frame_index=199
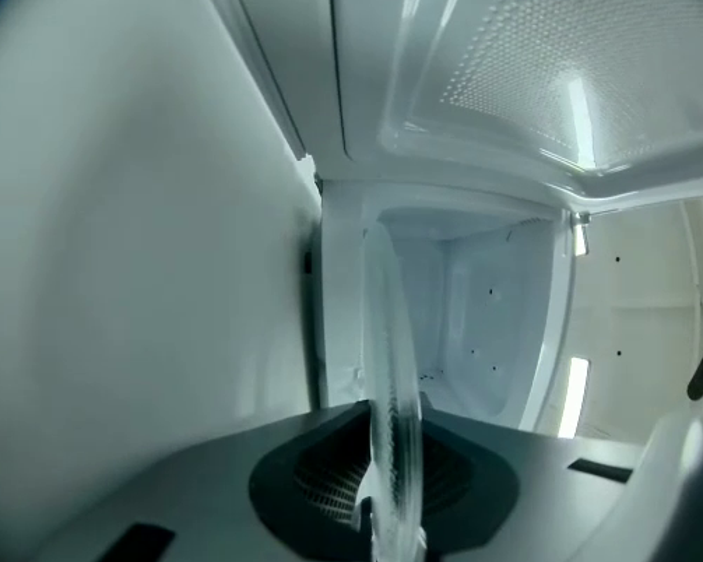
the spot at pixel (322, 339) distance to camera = 15.6 centimeters.
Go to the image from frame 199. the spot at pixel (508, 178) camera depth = 10.3 centimeters.
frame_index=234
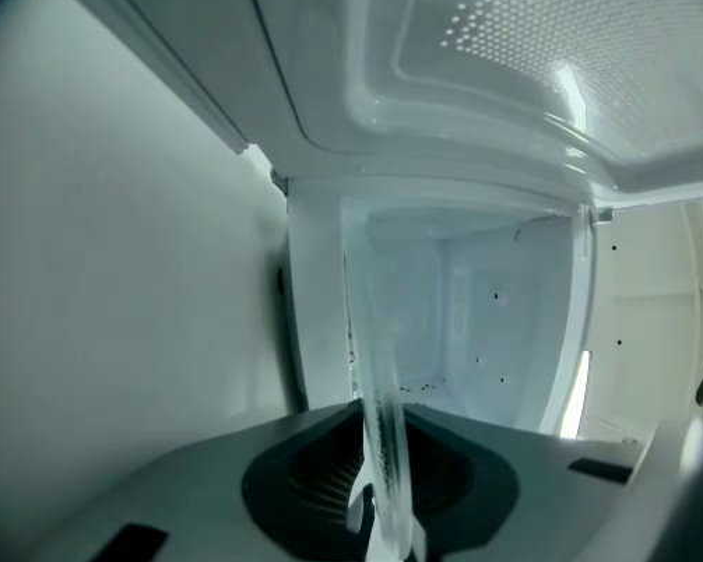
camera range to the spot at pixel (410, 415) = 7.7 centimeters.
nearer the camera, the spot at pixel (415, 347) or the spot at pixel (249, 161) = The spot at pixel (249, 161).
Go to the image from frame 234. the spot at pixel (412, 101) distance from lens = 5.7 centimeters.
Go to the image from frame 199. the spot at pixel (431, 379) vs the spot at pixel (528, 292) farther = The spot at pixel (431, 379).
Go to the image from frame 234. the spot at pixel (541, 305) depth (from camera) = 14.9 centimeters.
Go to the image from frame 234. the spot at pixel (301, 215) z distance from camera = 11.0 centimeters.
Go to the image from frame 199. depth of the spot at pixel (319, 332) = 16.0 centimeters.
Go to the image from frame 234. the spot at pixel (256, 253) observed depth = 11.8 centimeters.
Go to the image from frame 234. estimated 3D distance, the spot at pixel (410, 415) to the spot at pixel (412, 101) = 12.0 centimeters.
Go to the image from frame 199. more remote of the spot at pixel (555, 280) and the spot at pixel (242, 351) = The spot at pixel (555, 280).
